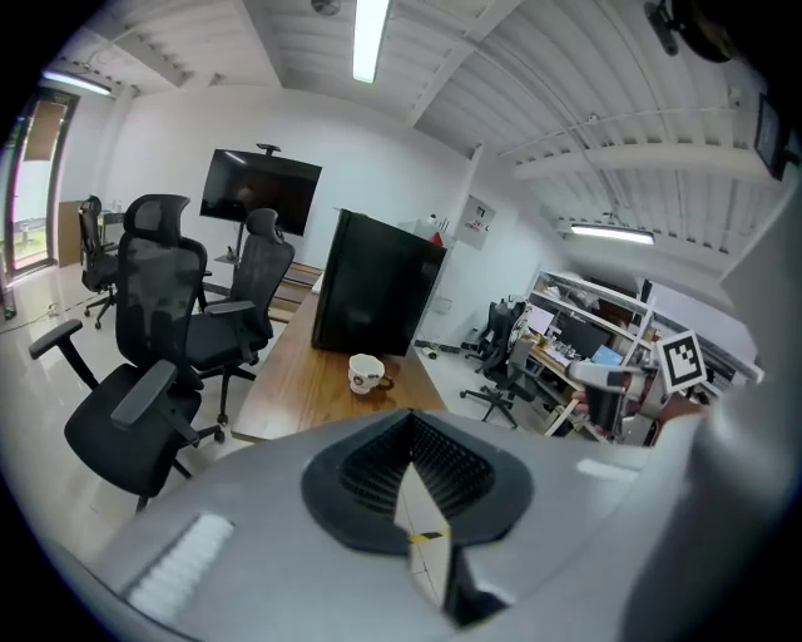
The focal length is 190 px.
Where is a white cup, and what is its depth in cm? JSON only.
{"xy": [371, 375], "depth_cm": 48.5}
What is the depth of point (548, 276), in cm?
299.8
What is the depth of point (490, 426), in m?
0.080
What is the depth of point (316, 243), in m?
1.966
